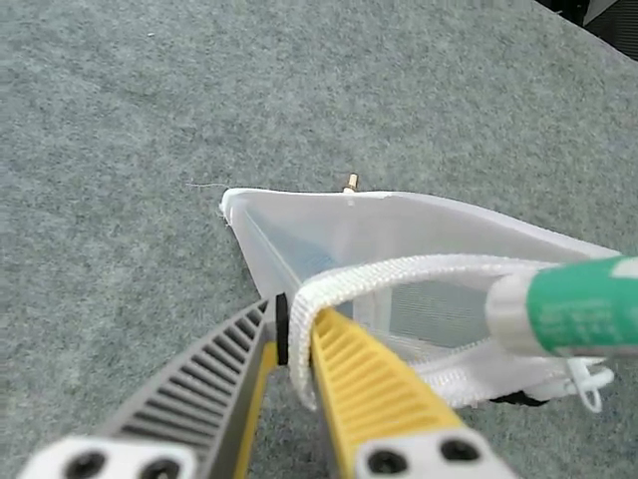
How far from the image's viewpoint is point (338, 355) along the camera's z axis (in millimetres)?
112

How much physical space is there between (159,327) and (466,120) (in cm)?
27.4

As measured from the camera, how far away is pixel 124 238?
10.40 inches

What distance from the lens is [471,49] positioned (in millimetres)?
383

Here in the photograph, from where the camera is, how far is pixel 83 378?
23.9 cm

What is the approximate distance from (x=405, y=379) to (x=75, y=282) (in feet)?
0.698

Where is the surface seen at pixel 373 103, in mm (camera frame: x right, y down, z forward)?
(48, -98, 339)

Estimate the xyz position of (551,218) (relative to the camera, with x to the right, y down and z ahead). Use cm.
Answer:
(19.2, -1.3, 36.1)

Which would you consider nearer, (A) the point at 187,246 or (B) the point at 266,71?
(A) the point at 187,246

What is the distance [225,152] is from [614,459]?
347mm

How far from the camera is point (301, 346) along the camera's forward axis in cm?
12.3

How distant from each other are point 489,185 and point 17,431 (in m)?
0.339

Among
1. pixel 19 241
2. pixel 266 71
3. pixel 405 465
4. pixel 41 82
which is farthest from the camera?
pixel 266 71

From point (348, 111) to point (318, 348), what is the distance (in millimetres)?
247

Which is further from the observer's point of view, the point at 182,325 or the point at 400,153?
the point at 400,153

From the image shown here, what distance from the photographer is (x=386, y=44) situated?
1.173 feet

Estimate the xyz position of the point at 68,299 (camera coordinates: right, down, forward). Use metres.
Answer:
(-0.130, 0.035, 0.247)

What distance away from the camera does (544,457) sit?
0.307 m

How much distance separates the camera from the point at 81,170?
0.873ft

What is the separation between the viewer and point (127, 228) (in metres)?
0.266

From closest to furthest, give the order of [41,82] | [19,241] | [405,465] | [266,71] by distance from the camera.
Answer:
1. [405,465]
2. [19,241]
3. [41,82]
4. [266,71]

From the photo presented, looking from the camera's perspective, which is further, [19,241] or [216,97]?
[216,97]

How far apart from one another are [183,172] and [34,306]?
111mm
